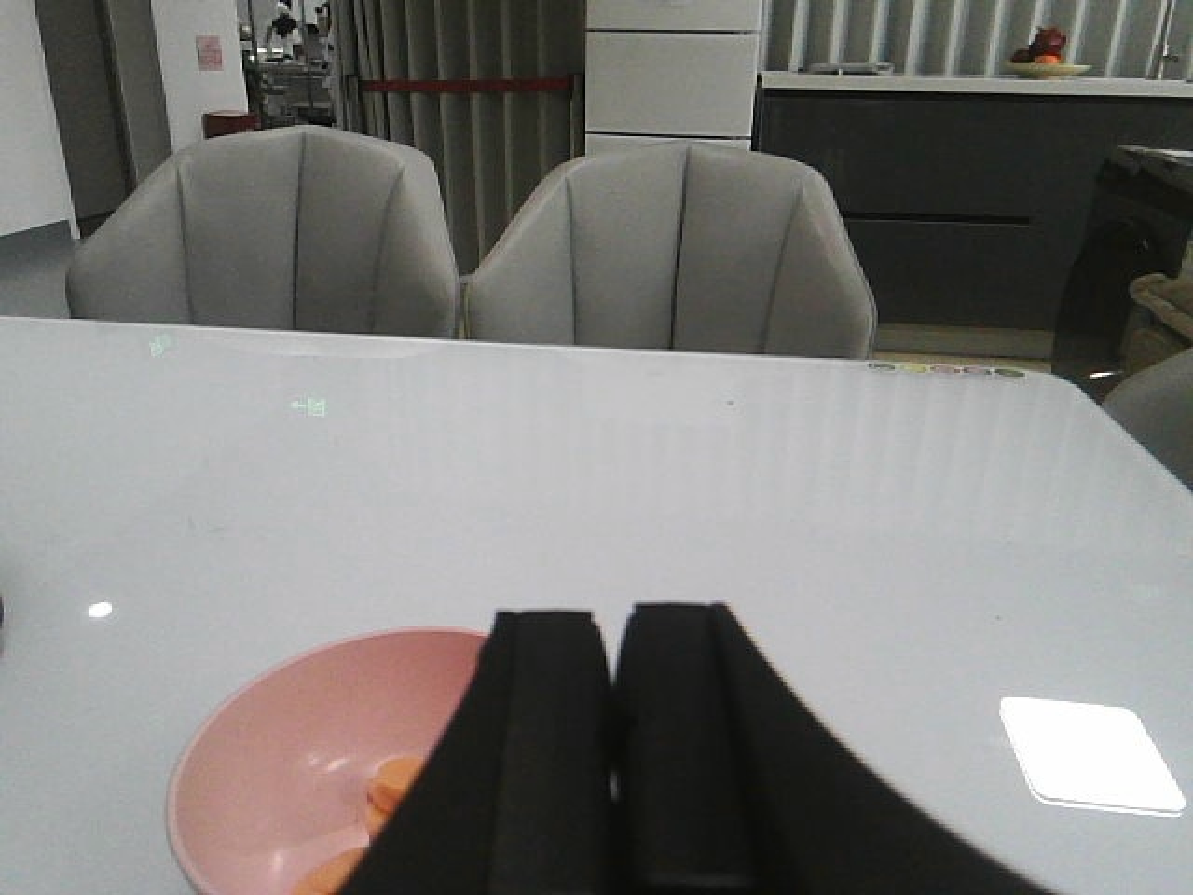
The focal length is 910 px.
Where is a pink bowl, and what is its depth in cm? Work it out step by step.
Pixel: (267, 787)
Edges: (278, 667), (364, 802)
Span in the image = sqrt((364 - 278)^2 + (802 - 667)^2) = 160 px
Real span: about 6.5 cm
Depth = focal length * real span / span in the image = 910 * 6.5 / 160 = 37.0 cm
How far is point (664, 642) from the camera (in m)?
0.108
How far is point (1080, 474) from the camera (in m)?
0.655
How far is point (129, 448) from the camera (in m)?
0.688
